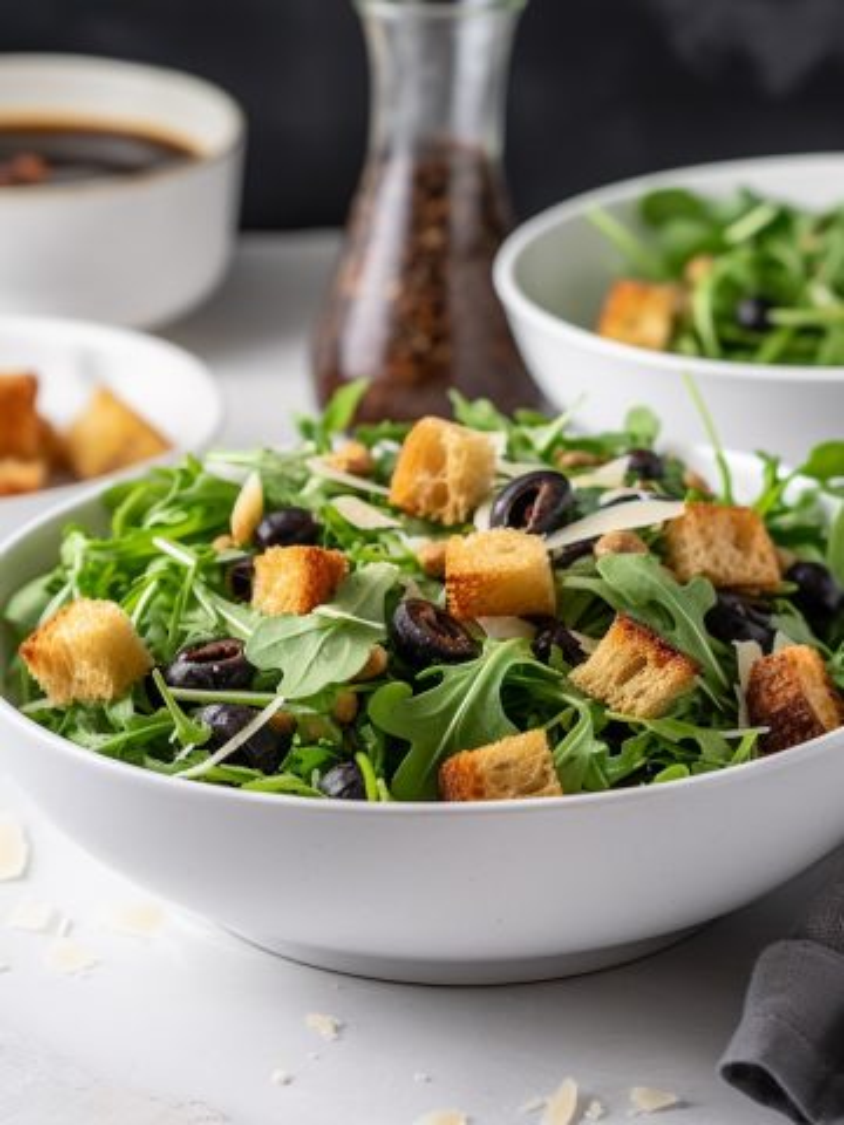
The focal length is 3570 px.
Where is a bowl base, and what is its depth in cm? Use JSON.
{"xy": [470, 969], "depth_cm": 73.1}
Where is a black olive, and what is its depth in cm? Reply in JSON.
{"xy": [254, 746], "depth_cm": 71.3}
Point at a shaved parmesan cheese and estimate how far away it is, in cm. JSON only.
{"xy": [617, 521], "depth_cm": 75.7}
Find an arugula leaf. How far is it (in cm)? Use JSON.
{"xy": [327, 636], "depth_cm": 71.7}
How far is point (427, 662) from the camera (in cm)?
72.6
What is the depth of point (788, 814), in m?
0.70
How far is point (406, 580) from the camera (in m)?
0.75
